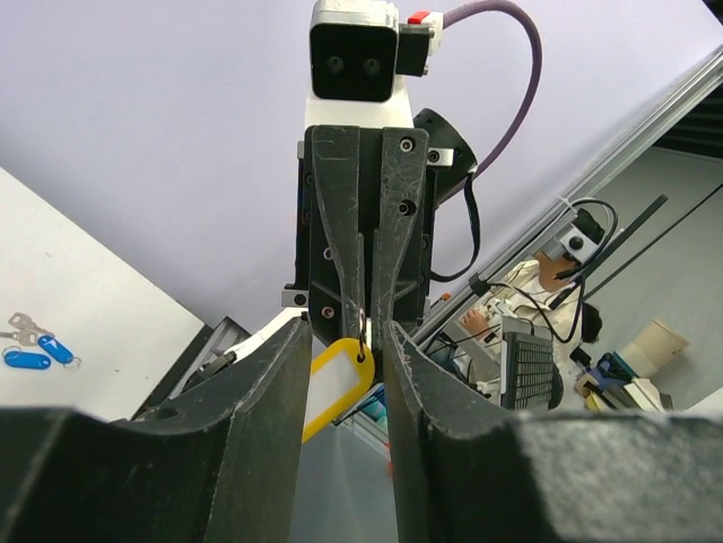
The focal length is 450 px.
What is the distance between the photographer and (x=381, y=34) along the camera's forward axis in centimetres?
20.2

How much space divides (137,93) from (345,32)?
26.67 inches

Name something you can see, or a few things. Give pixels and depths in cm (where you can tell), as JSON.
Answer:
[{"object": "oval yellow tag", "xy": [336, 386], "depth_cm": 14.7}, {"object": "ring", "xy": [362, 328]}]

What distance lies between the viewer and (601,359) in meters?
2.75

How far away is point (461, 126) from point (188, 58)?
1.504 feet

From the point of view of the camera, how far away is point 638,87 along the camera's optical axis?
2.248 ft

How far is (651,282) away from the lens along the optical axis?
3.14 meters

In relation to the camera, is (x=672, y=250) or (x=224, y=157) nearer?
(x=224, y=157)

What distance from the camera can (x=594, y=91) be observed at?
0.69 m

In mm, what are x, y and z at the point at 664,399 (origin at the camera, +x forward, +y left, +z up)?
(2420, -1685, -679)

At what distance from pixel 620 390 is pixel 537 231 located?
2.22m

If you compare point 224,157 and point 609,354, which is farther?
point 609,354

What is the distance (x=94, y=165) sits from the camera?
78.3cm

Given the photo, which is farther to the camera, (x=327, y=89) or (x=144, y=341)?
(x=144, y=341)

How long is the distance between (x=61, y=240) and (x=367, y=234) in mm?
699

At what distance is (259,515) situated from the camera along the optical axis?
7.7cm

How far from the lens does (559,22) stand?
0.66 metres

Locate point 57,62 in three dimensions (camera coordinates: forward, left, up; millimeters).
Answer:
(726, 500, 353)
